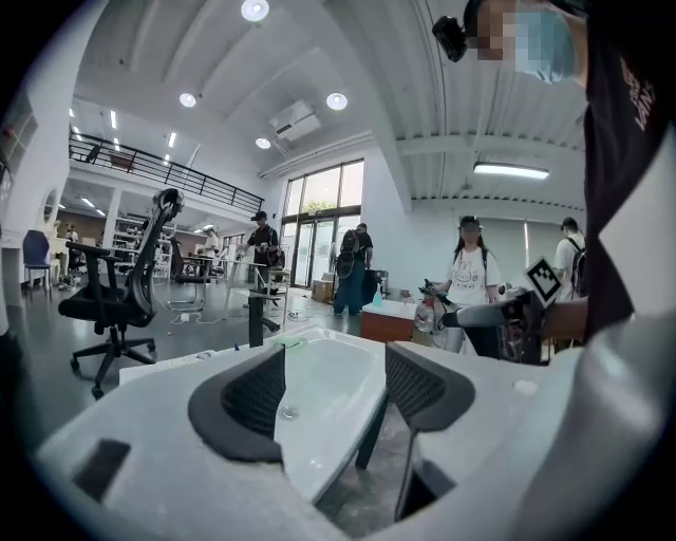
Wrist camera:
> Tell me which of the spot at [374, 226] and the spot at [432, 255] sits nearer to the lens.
The spot at [432, 255].
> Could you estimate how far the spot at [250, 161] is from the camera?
Roughly 5.45 metres.
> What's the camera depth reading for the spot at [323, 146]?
Roughly 4.48 metres.
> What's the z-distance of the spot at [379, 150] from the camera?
Roughly 4.12 metres.
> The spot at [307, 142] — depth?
Roughly 5.09 metres.
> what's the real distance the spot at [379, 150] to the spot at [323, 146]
Roughly 1.81 metres.
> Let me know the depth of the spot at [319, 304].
Roughly 3.47 metres.
